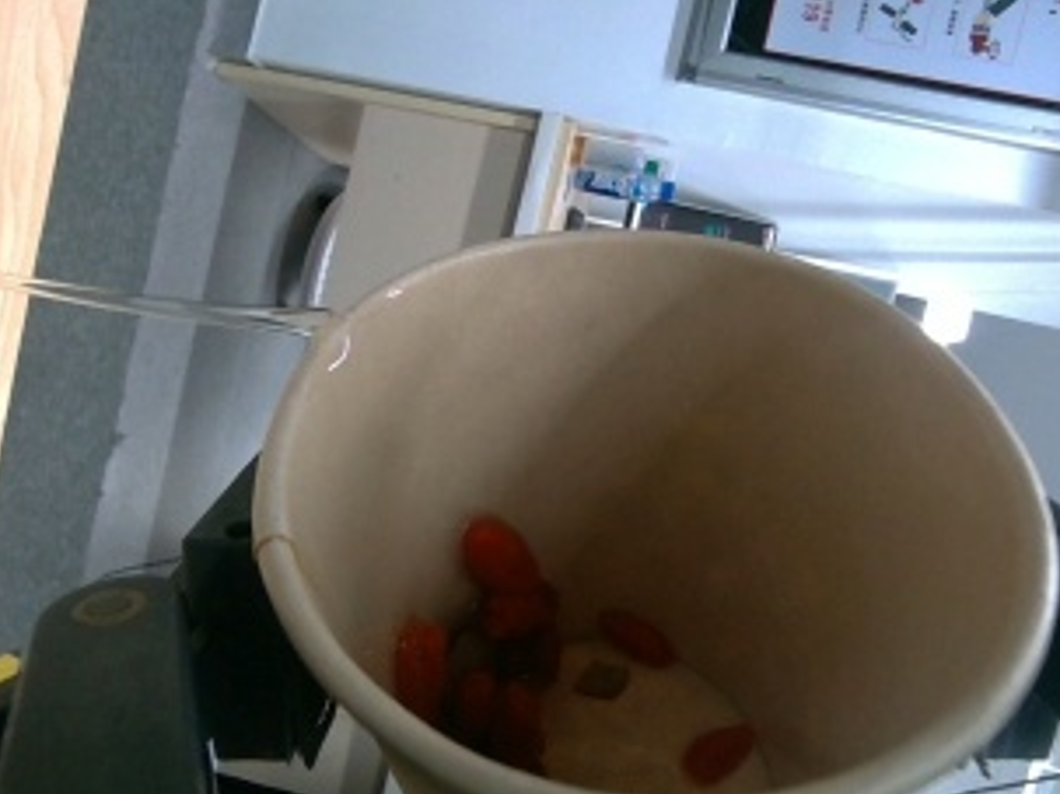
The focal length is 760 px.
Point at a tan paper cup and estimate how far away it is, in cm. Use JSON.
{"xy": [648, 393], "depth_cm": 12.2}
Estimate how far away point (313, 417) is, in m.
0.080
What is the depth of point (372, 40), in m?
1.457
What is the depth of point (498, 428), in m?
0.116
